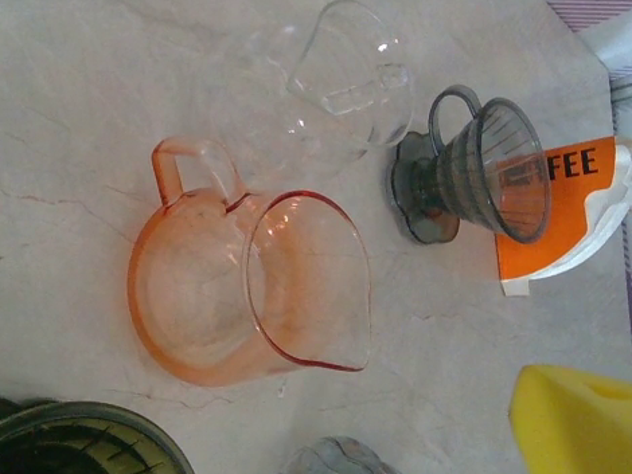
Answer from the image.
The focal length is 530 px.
> Excluding the object nearer the left edge of the view, which one remains, the orange pitcher at (223, 301) or the olive dripper at (82, 469)?
A. the orange pitcher B. the olive dripper
A
> If this photo were rotated 90 degrees clockwise, would the olive dripper at (82, 469) end up below or above the orange pitcher at (223, 301)?
A. below B. above
B
